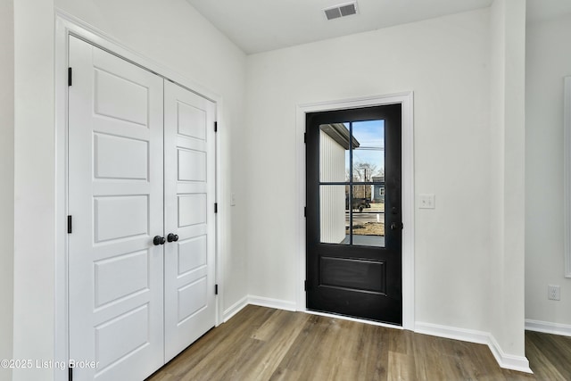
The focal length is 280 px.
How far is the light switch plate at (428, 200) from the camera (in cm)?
250.0
